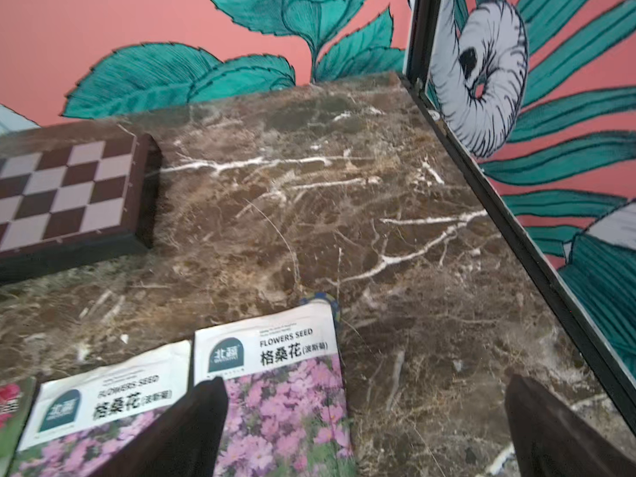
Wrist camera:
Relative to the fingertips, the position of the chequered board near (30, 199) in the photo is higher.
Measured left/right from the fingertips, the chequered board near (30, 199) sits 32.4 centimeters to the left.
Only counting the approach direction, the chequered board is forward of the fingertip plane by 19.9 centimeters.
